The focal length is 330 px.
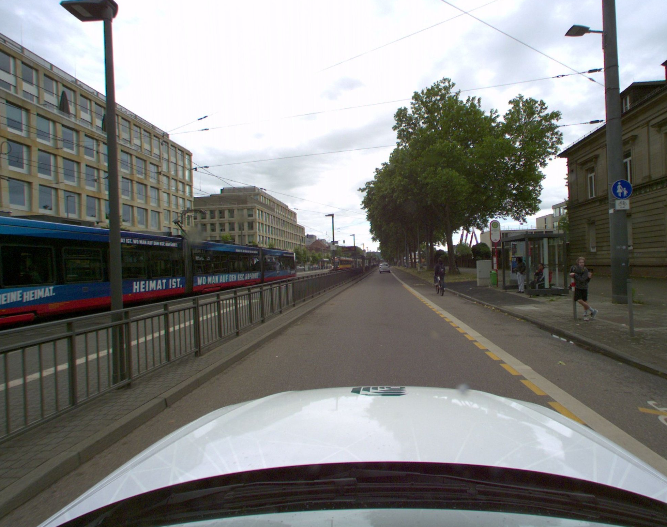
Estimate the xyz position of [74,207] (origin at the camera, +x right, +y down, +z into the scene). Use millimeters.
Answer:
(-30035, -6562, 43067)

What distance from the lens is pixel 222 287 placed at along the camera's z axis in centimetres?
2325

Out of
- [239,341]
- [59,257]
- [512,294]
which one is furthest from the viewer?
[512,294]

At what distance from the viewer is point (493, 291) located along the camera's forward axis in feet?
49.5

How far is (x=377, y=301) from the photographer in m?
13.8

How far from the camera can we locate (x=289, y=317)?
9297 millimetres

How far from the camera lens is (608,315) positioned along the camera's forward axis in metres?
7.56

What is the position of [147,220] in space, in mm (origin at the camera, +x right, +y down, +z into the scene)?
(-27951, -6483, 54515)

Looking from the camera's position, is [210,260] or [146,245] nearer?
[146,245]

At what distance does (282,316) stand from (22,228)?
8.49 metres

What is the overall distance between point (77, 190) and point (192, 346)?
4684 cm

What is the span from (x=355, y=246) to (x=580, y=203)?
22.6 meters

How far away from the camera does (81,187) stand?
144 ft

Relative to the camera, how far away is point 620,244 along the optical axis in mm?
18855

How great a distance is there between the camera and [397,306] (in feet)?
39.7

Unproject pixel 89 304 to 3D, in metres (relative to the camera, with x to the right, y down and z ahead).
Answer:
(-8.84, 1.51, 13.45)

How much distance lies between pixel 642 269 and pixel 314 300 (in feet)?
62.5

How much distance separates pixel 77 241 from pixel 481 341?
14031 millimetres

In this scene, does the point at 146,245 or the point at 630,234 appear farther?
the point at 630,234

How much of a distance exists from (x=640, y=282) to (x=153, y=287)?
23.3 meters

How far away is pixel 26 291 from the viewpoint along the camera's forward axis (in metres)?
11.3

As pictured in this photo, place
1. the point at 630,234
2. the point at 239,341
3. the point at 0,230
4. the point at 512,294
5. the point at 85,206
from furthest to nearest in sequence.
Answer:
the point at 85,206 > the point at 630,234 > the point at 512,294 > the point at 0,230 > the point at 239,341

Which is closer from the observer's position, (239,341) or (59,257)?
(239,341)
